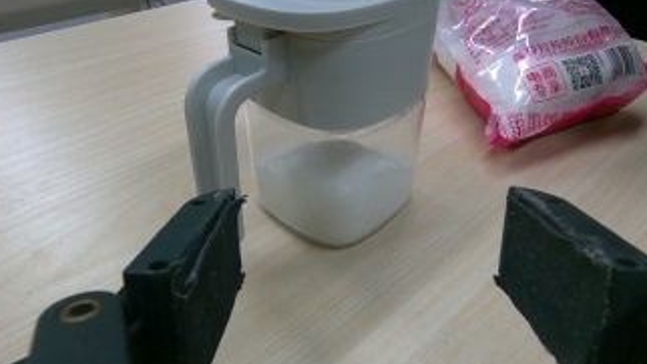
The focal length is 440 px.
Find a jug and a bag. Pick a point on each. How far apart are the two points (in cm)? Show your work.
Jug: pixel (326, 63), depth ≈ 15.3 cm
Bag: pixel (537, 53), depth ≈ 27.9 cm
Offset across the image ≈ 13.9 cm
Depth offset = 27.9 − 15.3 = 12.6 cm
Straight-line distance = √(offset across the image² + depth offset²) = √(13.9² + 12.6²) = 18.8 cm
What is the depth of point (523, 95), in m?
0.269
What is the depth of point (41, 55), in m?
0.398
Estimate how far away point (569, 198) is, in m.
0.248
